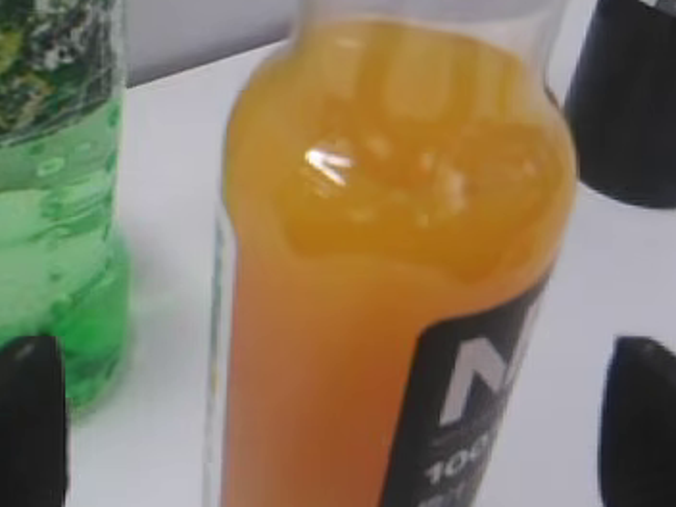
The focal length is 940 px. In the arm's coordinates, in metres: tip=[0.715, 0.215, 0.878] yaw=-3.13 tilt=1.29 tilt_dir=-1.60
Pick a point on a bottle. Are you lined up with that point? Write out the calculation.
Bottle: pixel (379, 300)
Spot straight below the gripper: below the picture
Gap right in the picture ~ 0.003 m
Gap up in the picture ~ 0.006 m
Picture right, in the arm's axes = (cos(yaw), sin(yaw)) = (cos(-3.13), sin(-3.13)) = (-1.000, -0.012)
Picture up, in the arm's axes = (-sin(yaw), cos(yaw)) = (0.012, -1.000)
Move = gap right * picture right + gap up * picture up = 0.003 * (-1.000, -0.012) + 0.006 * (0.012, -1.000) = (-0.003, -0.006) m
Target = tip + move = (0.715, 0.215) + (-0.003, -0.006) = (0.712, 0.209) m
Distance to move = sqrt((-0.003)**2 + (-0.006)**2) = 0.007 m
Lined up (within 0.02 m)? 0.007 < 0.02, so yes
